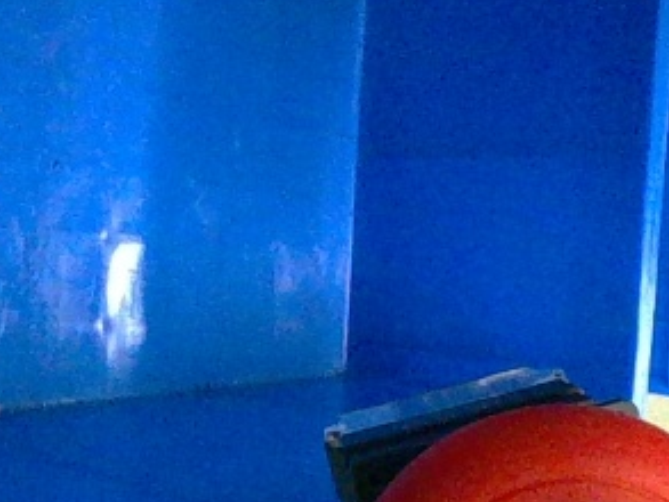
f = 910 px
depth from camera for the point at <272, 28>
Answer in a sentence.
The z-distance from the camera to the point at <272, 28> is 18.0 inches.

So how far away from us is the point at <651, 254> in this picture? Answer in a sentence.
The camera is separated from the point at <651, 254> by 15.7 inches.

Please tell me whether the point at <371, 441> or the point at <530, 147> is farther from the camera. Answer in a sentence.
Given the point at <371, 441> and the point at <530, 147>, the farther one from the lens is the point at <530, 147>.

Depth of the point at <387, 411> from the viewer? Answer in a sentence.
The point at <387, 411> is at a depth of 4.0 inches.

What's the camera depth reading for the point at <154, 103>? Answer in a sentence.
In this image, the depth of the point at <154, 103> is roughly 16.0 inches.

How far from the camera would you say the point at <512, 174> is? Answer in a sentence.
The camera depth at the point at <512, 174> is 17.3 inches.

